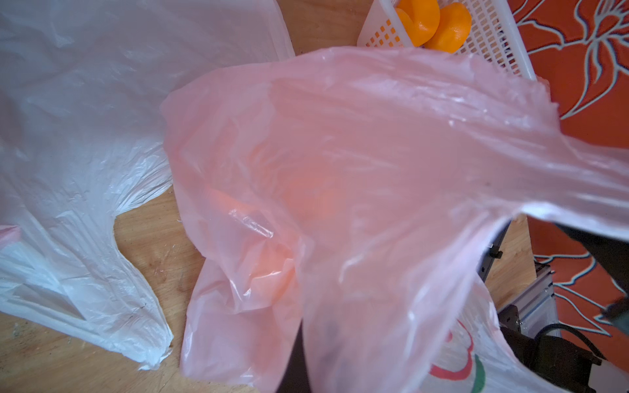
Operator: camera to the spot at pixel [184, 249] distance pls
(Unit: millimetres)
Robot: Maybe 241mm.
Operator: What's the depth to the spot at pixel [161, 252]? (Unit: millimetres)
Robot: Estimated at 231mm.
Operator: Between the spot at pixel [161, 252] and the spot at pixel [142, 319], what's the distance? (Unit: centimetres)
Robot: About 6cm.
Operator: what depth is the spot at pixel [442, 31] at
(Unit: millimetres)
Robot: It's 370mm away.
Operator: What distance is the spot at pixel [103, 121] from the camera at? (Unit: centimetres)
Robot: Looks like 21cm.
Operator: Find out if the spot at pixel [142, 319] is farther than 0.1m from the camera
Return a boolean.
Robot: True
